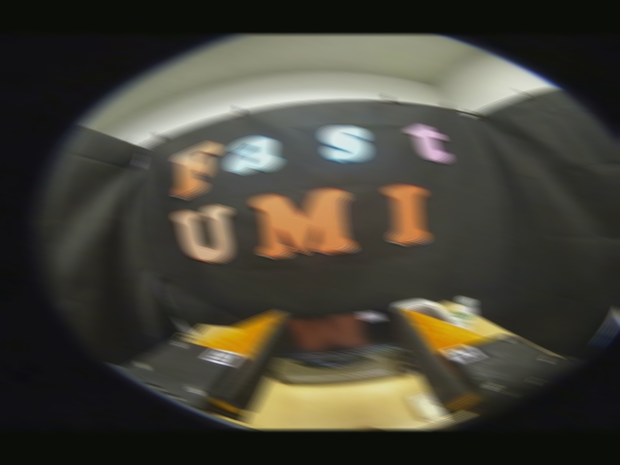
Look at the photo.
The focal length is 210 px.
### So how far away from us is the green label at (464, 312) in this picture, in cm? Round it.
44 cm

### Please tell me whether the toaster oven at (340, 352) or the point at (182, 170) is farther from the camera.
The point at (182, 170)

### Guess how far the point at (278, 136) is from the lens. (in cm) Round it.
82 cm

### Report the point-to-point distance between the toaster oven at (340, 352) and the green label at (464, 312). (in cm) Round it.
38 cm

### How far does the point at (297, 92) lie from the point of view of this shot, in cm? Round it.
96 cm

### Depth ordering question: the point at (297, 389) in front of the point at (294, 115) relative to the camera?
Yep

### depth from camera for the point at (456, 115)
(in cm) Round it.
76 cm

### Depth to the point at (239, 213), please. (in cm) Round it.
85 cm

